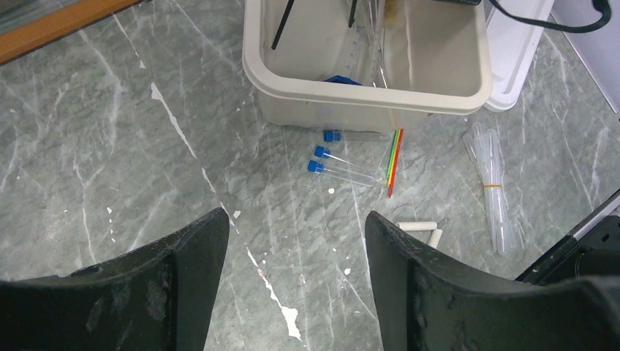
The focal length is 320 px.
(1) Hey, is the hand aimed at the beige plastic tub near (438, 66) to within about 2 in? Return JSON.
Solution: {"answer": false}
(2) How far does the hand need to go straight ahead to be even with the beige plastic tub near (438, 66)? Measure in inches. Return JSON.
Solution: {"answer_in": 8.8}
